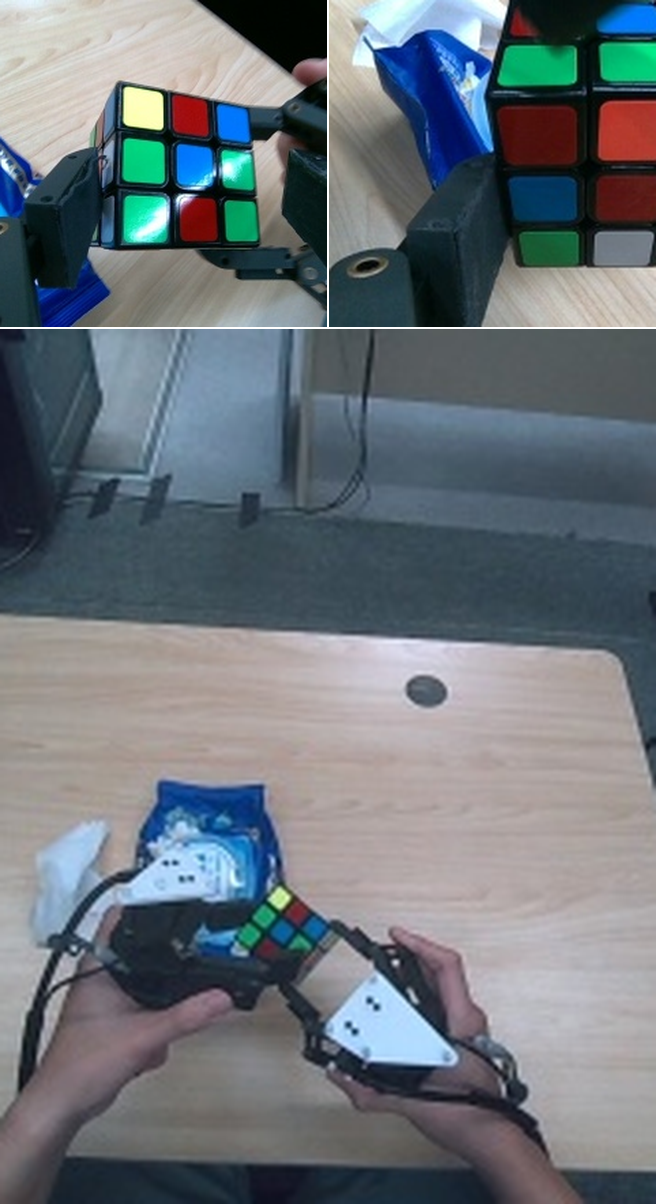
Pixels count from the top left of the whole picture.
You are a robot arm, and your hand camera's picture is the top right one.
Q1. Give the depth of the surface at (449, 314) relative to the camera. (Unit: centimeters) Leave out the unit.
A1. 7.4

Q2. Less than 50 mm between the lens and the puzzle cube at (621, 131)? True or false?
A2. false

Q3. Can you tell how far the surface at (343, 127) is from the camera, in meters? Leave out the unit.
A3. 0.239

